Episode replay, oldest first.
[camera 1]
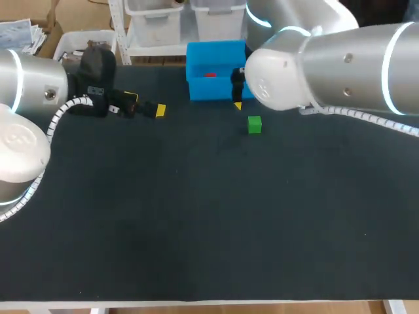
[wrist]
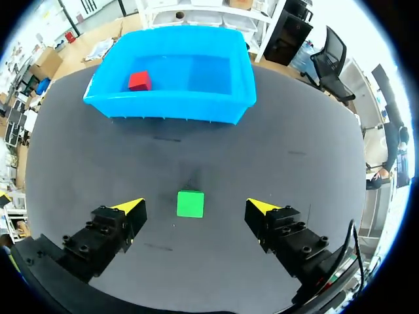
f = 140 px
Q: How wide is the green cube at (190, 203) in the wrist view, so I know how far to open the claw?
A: 1 inch
